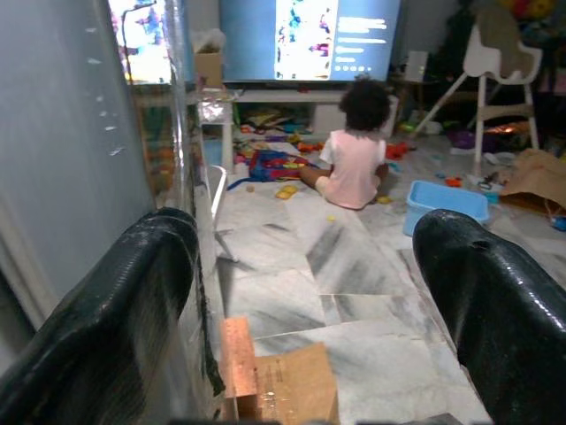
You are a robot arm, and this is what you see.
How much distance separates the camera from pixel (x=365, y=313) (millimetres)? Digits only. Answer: 1122
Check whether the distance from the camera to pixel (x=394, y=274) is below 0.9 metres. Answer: No
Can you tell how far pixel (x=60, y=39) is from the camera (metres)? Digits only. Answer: 0.07
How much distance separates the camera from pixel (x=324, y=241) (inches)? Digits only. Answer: 56
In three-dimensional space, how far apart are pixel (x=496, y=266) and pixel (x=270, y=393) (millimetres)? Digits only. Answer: 926
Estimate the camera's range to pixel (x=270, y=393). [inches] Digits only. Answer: 35
